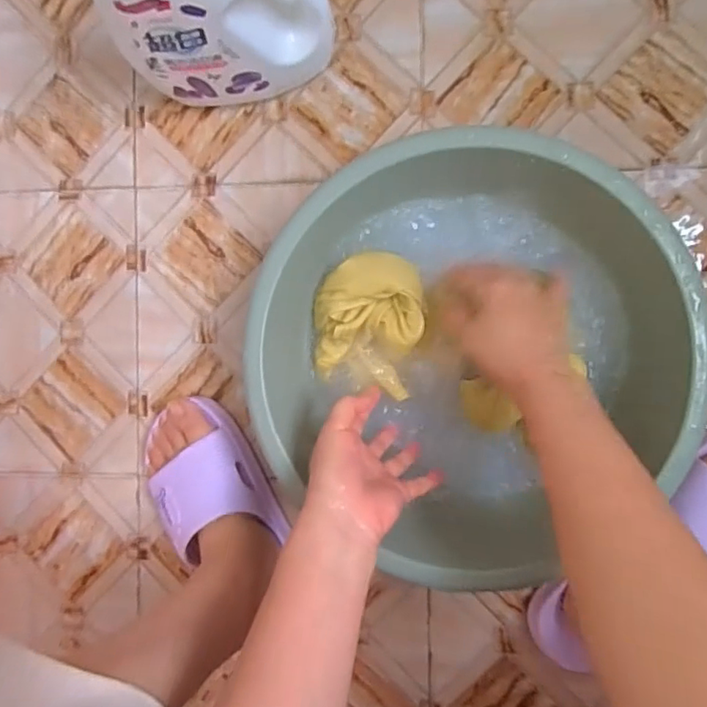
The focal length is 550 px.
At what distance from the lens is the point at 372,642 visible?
1.829 feet

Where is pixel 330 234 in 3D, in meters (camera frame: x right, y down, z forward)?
(-0.021, -0.109, 0.496)

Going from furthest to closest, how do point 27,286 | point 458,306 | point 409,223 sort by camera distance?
point 27,286
point 409,223
point 458,306

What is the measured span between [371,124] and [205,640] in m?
0.464

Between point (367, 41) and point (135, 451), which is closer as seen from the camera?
point (367, 41)

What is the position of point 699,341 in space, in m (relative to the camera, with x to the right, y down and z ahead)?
(0.248, -0.009, 0.385)

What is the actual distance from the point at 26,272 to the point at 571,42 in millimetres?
597

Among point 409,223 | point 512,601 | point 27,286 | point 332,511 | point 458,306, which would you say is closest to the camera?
point 332,511

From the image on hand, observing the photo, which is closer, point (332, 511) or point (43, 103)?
point (332, 511)

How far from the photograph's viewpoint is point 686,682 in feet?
0.811

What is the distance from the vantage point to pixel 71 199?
578 mm

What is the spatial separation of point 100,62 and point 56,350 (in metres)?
0.304

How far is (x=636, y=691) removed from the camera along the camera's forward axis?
0.858ft

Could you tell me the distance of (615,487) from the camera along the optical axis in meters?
0.304

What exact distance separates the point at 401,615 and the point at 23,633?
398 mm

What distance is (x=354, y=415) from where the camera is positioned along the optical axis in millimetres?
427

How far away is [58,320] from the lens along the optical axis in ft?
1.930

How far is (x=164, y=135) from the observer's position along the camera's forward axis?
1.829 ft

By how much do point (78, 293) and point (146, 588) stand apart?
1.036 feet

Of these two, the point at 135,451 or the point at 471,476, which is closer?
the point at 471,476

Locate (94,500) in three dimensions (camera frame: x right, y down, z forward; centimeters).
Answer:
(-26.9, 15.2, 59.0)

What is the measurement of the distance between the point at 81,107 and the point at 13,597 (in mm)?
522

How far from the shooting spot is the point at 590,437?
0.328 meters
